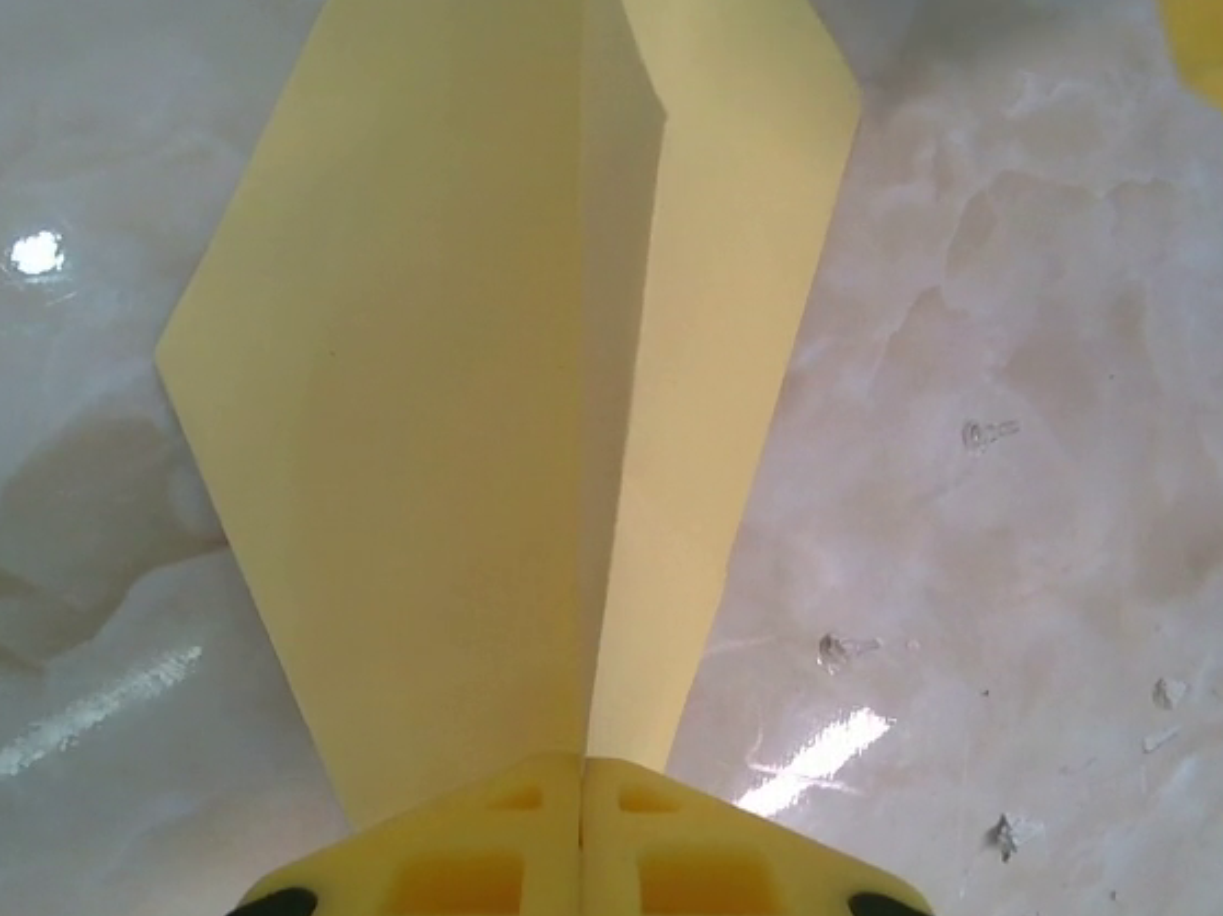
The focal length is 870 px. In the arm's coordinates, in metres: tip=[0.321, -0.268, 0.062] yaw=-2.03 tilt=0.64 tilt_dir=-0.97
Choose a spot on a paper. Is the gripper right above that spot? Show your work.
Paper: at (474, 349)
Going straight down, the gripper lands at: (493, 735)
Offset right in the picture ≈ -0.004 m
Offset up in the picture ≈ 0.059 m
Picture right, in the arm's axes = (cos(yaw), sin(yaw)) = (cos(-2.03), sin(-2.03)) = (-0.443, -0.896)
Picture up, in the arm's axes = (-sin(yaw), cos(yaw)) = (0.896, -0.443)
Move = offset right × picture right + offset up × picture up = -0.004 × (-0.443, -0.896) + 0.059 × (0.896, -0.443) = (0.055, -0.023) m
New position = tip + move = (0.321, -0.268) + (0.055, -0.023) = (0.376, -0.291) m
Distance to move = √(0.055² + (-0.023)²) = 0.060 m
Lined up (within 0.02 m)? 0.060 ≥ 0.02, so no
